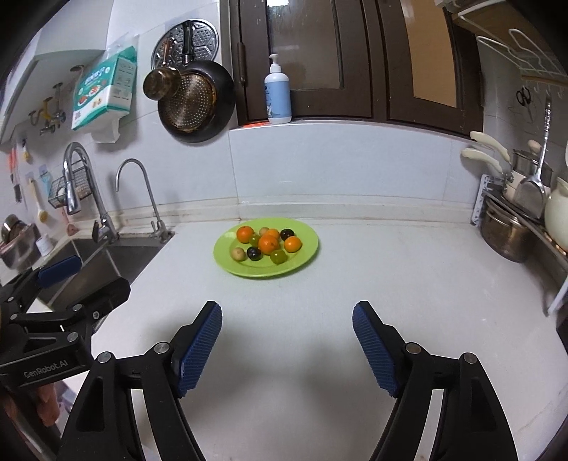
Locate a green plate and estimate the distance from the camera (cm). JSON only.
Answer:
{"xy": [305, 255], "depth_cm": 41.2}

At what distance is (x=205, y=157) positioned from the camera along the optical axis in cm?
52.8

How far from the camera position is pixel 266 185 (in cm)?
55.8

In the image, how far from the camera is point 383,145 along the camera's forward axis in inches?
18.13

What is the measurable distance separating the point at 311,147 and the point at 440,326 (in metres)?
0.462

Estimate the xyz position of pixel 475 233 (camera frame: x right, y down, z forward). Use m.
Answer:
(0.551, -0.030, 0.465)

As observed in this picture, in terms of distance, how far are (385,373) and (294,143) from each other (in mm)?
514

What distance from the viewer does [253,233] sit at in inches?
18.96

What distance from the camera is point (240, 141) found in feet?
1.633

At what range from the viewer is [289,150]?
50.0 centimetres

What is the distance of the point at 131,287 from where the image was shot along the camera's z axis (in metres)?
0.379

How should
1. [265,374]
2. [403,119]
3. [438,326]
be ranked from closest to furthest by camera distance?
[265,374], [438,326], [403,119]

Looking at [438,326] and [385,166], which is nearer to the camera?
[438,326]

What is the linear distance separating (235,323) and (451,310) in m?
0.355

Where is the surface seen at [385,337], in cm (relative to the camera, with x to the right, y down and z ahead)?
(4.0, 3.8, 7.7)

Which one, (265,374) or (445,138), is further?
(445,138)

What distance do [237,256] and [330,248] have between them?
0.193 meters

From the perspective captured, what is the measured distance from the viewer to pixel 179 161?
21.22 inches
